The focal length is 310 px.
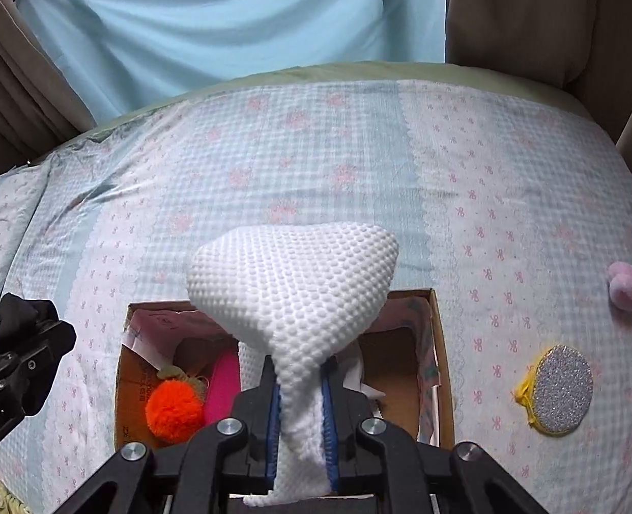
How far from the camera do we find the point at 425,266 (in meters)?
0.376

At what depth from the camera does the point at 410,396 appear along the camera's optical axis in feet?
0.991

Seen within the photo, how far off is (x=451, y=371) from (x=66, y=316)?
0.619 meters

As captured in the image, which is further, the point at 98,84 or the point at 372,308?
the point at 98,84

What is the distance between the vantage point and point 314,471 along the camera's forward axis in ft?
0.323

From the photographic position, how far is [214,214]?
1.527 ft

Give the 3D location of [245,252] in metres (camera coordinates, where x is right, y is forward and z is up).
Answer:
(-0.031, 0.137, 0.002)

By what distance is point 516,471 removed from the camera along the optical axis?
235mm

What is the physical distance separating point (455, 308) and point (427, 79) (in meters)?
0.488

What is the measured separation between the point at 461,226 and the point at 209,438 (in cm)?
40.8

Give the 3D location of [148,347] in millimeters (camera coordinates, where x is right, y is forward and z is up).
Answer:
(-189, 305, -99)

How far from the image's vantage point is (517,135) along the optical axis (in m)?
0.458

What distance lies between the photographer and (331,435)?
0.074 m

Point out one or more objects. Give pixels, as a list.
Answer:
- blue sheet (221, 10)

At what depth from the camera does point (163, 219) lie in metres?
0.483

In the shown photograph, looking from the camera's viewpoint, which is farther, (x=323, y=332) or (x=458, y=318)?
(x=458, y=318)

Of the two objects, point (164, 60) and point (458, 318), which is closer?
point (458, 318)

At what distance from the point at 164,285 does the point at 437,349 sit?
1.229ft
